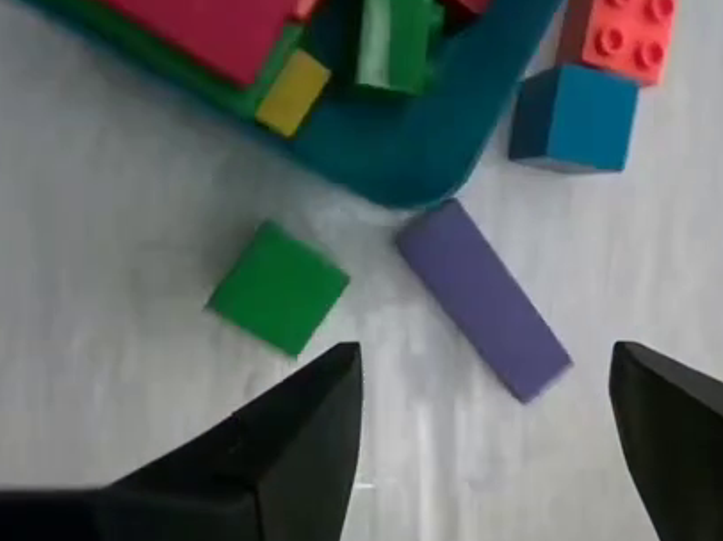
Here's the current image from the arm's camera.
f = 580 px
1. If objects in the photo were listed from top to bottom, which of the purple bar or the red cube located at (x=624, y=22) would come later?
the purple bar
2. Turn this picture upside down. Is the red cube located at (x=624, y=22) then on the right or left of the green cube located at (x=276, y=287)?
left
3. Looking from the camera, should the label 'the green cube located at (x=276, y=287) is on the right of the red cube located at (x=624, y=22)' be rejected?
yes
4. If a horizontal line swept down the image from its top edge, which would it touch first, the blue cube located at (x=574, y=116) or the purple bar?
the blue cube
